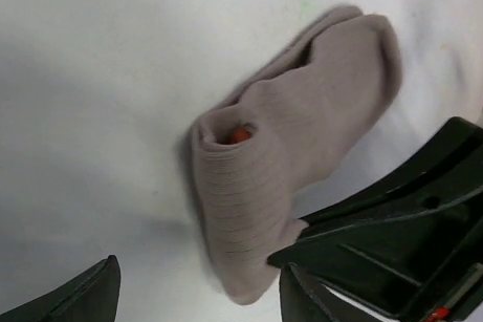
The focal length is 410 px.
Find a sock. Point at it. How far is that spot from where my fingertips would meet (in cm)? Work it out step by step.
Where the fingertips would meet: at (199, 269), depth ~ 14.9 cm
Sock: at (302, 112), depth ~ 21.9 cm
Forward = object depth - fingertip depth = 21.9 - 14.9 = 7.0 cm
Right of the fingertips ~ 5.2 cm
Down from the fingertips ~ -7.5 cm
Straight-line distance = sqrt(forward**2 + right**2 + down**2) = sqrt(7.0**2 + 5.2**2 + (-7.5)**2) = 11.5 cm
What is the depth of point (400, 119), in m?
0.305
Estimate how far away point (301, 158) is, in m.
0.227
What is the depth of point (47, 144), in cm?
14.0
